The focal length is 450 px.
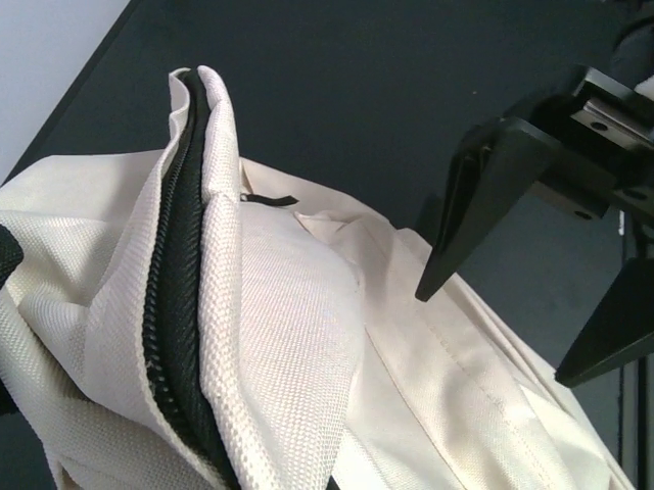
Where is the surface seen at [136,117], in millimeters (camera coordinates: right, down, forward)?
(-257, -171, 583)

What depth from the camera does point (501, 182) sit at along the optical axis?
17.7cm

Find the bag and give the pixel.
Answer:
(273, 306)

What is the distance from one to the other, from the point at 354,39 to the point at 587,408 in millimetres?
512

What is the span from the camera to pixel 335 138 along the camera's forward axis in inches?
21.08

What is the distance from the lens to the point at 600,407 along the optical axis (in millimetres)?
383

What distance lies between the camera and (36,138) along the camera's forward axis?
58.6 centimetres

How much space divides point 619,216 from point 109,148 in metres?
0.593

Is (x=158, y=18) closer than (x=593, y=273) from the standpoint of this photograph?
No

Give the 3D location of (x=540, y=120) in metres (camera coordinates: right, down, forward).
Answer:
(0.084, -0.049, 0.181)

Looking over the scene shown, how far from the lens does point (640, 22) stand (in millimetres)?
194

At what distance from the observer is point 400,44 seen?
599 mm

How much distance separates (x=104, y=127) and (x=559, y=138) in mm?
571

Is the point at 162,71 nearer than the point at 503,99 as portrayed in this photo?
No

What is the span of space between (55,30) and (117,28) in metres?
0.100

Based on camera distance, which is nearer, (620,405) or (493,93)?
(620,405)

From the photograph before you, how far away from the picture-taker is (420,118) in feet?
1.765

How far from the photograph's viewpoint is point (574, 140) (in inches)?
7.07
